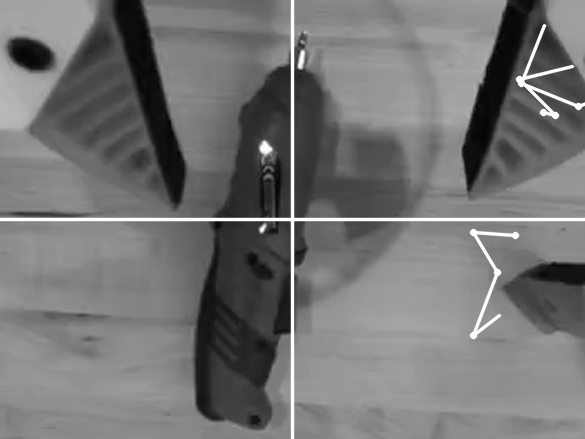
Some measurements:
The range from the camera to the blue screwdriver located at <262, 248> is 33.7 cm.
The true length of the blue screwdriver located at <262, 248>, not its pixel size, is 20.5 cm.
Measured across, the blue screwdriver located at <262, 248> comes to 5.4 cm.
